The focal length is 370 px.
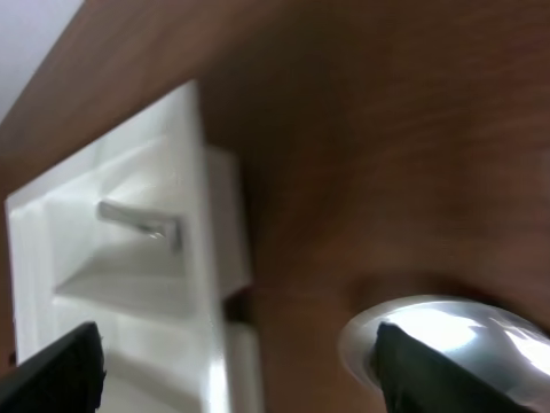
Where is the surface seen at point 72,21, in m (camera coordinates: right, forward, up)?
(-0.235, 0.405, 0.215)

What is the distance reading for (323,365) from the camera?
7.51 inches

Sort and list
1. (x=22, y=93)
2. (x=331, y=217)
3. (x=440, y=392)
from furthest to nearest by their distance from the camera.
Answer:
(x=22, y=93) > (x=331, y=217) > (x=440, y=392)

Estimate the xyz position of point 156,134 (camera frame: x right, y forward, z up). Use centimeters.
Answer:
(-6.5, 19.7, 3.9)

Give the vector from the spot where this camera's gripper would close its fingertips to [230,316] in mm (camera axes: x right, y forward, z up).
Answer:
(-18, 142, -36)

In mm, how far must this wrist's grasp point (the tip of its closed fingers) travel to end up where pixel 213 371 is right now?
91

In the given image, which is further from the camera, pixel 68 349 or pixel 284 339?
pixel 284 339

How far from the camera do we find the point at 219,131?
239 mm

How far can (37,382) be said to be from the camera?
2.44 inches

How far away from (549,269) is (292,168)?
0.373 feet

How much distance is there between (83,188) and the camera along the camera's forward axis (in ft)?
1.060

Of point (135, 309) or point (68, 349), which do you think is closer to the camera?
point (68, 349)

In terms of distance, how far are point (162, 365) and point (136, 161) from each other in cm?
16.6

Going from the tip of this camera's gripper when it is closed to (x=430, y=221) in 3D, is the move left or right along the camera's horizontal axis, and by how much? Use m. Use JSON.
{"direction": "right", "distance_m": 0.072}

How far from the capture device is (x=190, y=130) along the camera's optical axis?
17.6 cm

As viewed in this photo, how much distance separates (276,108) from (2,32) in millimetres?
416

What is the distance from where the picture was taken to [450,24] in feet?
0.483

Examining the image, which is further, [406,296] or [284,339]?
[284,339]

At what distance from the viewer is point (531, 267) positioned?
0.439ft

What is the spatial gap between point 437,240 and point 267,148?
0.101m

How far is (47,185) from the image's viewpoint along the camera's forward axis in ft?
1.105

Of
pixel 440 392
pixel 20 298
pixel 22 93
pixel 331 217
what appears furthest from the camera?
pixel 22 93

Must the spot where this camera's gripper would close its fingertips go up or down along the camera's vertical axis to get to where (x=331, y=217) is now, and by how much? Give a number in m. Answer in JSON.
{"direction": "up", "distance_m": 0.029}

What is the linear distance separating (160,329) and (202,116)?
6.71 inches

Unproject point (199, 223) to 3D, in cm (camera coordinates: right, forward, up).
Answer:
(-3.6, 17.5, -0.8)

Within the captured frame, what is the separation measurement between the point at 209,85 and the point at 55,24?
30.5 centimetres

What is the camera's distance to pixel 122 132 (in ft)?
0.736
